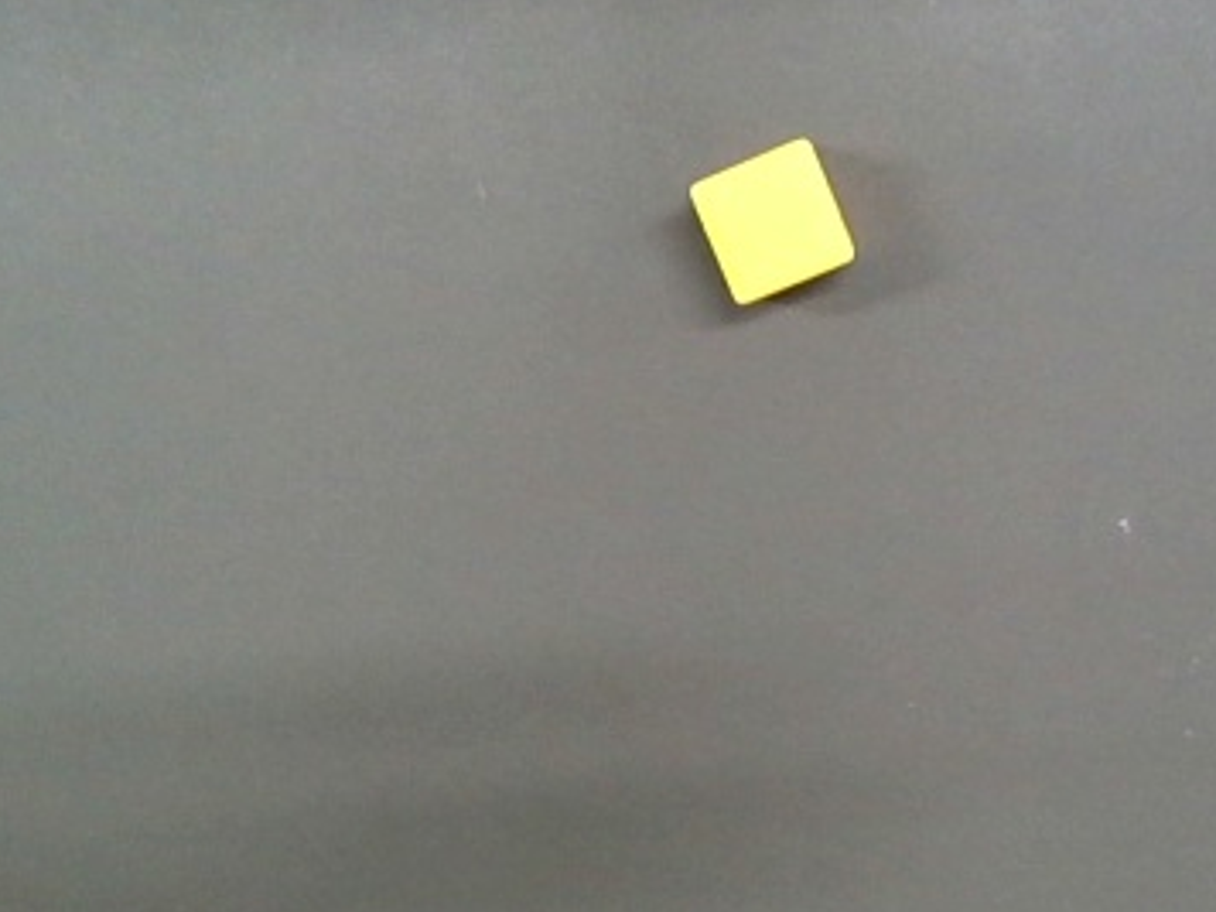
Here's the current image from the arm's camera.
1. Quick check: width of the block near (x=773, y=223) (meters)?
0.049 m wide.
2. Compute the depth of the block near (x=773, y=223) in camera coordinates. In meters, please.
Roughly 0.505 m from the viewpoint.
